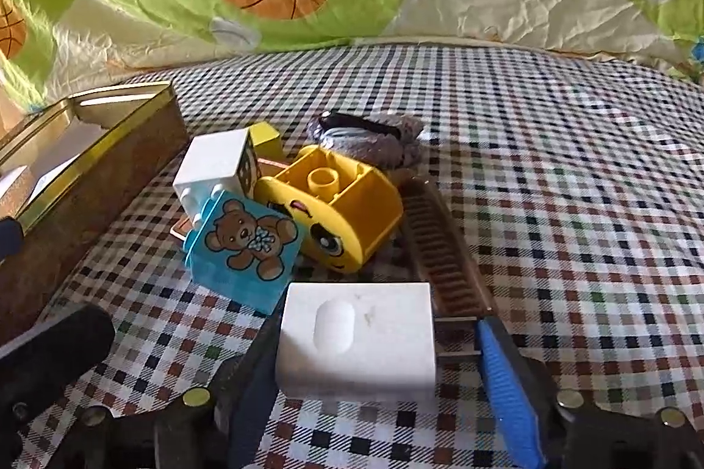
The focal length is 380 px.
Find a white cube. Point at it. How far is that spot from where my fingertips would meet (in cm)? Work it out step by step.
Where the fingertips would meet: pixel (383, 329), depth ≈ 12.9 cm
White cube: pixel (354, 341), depth ≈ 10.4 cm
Forward = object depth - fingertip depth = 10.4 - 12.9 = -2.5 cm
Right of the fingertips ≈ -0.9 cm
Down from the fingertips ≈ -0.3 cm
Straight-line distance = √(forward² + right² + down²) = √((-2.5)² + (-0.9)² + (-0.3)²) = 2.7 cm
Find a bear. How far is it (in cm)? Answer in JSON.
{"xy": [252, 239], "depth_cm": 13.5}
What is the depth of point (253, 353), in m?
0.092
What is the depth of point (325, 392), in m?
0.099
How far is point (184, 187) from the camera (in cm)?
14.9
